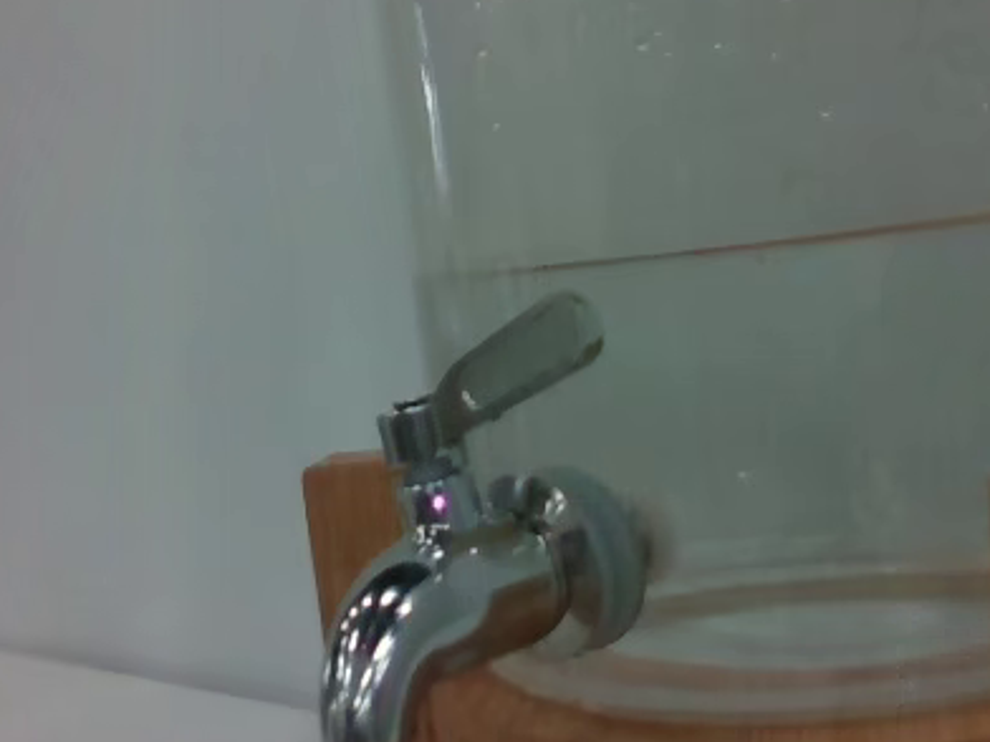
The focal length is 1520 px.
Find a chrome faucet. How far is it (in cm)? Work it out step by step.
Pixel: (450, 606)
Endpoints: (397, 403), (519, 650)
Apparent span = sqrt((519 - 397)^2 + (650 - 403)^2) = 275 px
Real span: about 4.5 cm
Depth = focal length * real span / apparent span = 1520 * 4.5 / 275 = 24.9 cm
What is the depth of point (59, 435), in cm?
72.1
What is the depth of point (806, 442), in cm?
25.8
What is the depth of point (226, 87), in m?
0.597
